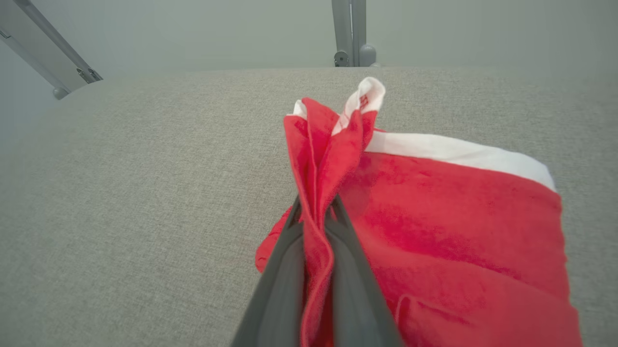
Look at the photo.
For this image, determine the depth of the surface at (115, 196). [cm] About 23.5 cm
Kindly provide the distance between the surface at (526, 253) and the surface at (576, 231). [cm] About 4.1 cm
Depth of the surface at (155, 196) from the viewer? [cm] About 22.3 cm
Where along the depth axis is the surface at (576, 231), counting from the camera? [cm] About 14.5 cm
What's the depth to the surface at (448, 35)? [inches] About 19.6 in
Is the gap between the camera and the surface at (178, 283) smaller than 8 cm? No
